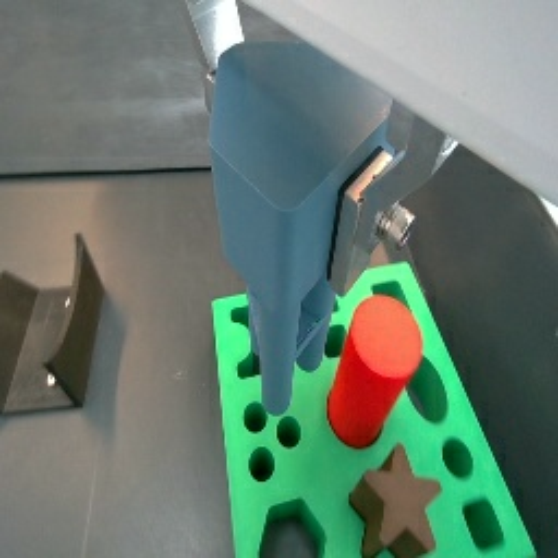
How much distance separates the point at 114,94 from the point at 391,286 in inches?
17.85

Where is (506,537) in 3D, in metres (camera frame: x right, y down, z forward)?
(0.186, 0.154, 0.268)

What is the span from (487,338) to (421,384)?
7.4 cm

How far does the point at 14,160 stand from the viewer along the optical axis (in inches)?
20.31

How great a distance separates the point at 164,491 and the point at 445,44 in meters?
0.34

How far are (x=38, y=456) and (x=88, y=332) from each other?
101 mm

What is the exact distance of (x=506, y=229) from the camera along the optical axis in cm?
32.7

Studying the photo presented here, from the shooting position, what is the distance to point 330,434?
0.30 meters

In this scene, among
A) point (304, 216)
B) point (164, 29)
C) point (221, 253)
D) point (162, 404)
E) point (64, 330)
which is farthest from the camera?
point (164, 29)

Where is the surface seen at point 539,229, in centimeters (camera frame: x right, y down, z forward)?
(23.4, -3.2, 29.5)

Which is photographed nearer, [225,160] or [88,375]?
[225,160]

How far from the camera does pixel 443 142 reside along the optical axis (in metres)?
0.10

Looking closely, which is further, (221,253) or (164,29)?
(164,29)

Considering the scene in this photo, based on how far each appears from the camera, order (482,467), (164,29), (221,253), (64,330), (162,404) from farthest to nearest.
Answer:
(164,29), (221,253), (162,404), (64,330), (482,467)

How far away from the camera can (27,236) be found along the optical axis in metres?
0.46

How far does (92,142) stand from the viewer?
0.52 metres

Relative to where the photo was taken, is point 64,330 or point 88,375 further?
point 88,375

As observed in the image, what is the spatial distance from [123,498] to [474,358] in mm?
372

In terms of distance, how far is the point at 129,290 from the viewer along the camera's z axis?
42.8 centimetres

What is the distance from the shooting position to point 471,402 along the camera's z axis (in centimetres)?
36.3

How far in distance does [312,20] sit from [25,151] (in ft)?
1.95

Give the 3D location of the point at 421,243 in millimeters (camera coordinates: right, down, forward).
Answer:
(201, -36, 457)

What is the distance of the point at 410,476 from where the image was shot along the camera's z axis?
0.782 feet
